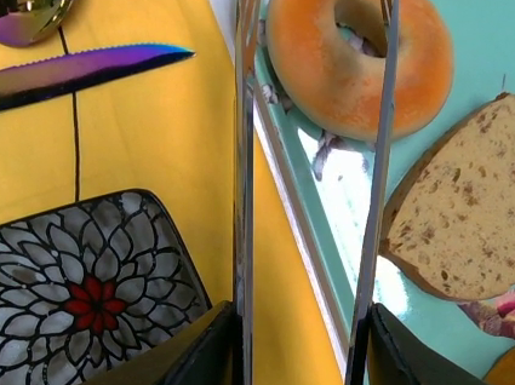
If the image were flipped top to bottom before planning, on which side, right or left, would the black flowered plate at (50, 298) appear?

left

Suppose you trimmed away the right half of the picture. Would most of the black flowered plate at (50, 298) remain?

yes

